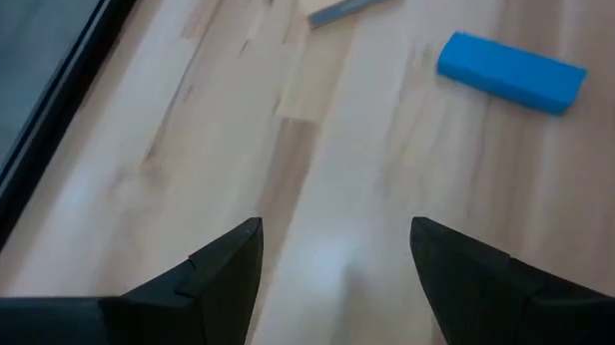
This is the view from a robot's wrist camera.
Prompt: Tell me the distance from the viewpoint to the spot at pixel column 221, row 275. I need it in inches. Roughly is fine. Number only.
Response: 3

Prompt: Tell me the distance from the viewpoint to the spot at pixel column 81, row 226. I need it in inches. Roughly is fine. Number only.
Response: 10

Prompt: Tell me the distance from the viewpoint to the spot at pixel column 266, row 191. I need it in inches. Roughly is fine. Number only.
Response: 9

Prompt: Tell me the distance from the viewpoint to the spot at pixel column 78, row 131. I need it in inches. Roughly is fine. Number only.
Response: 11

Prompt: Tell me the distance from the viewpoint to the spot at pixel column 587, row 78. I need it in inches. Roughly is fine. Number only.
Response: 7

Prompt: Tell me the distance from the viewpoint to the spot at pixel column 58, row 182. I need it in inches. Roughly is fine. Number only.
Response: 10

